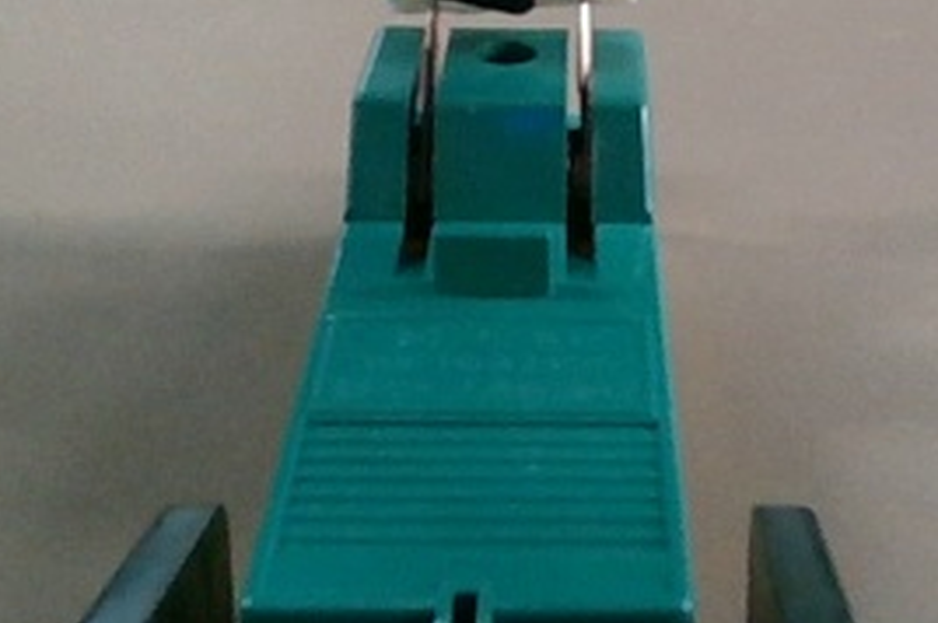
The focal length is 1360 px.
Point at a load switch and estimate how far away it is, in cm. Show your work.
Location: (477, 470)
Edges: (288, 428), (677, 428)
Size in pixels = 677 - 288 = 389 px
Real size ≈ 4.2 cm
Depth = focal length · real size / size in pixels = 1360 · 4.2 / 389 = 14.7 cm
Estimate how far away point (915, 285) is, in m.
0.232
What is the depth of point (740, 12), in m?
0.352
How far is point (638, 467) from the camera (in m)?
0.143
